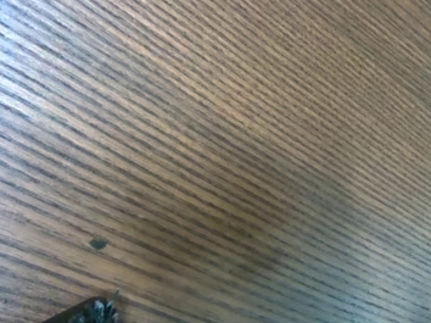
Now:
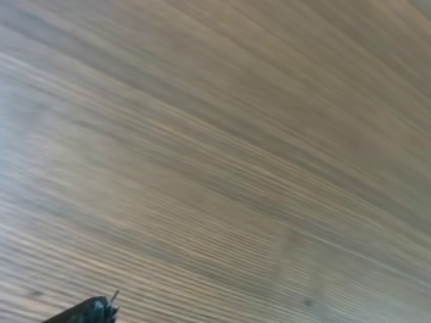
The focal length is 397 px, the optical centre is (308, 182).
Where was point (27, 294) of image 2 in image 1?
[78, 240]
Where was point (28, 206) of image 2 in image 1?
[82, 66]
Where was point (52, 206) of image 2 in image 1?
[128, 73]
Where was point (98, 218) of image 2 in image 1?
[208, 109]
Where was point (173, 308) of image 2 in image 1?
[317, 284]
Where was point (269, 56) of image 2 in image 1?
out of view
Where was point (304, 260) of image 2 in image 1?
out of view
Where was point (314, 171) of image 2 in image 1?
out of view
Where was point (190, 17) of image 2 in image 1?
out of view
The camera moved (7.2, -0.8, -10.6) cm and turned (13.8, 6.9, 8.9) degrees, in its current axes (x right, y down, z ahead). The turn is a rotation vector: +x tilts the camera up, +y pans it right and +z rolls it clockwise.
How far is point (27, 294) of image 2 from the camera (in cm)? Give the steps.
Match in image 1: (78, 240)
Lens distortion: too large to triangulate
Estimated depth ≈ 19.0 cm
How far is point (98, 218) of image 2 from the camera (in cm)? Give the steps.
Match in image 1: (208, 109)
Lens distortion: small
Corrected for the turn = (208, 109) rotated by (-13.8, -6.9, -8.9) degrees = (154, 225)
Shift in x = 154 - 98 = 56 px
Pixels from centre = 154 - 308 = -154 px
Depth = (focal length · move right - pixels from centre · move ahead) / shift = (397 · 7.2 - (-154) · (-10.6)) / 56 = (2858.4 - 1632.4) / 56 = 1226 / 56 = 21.9 cm
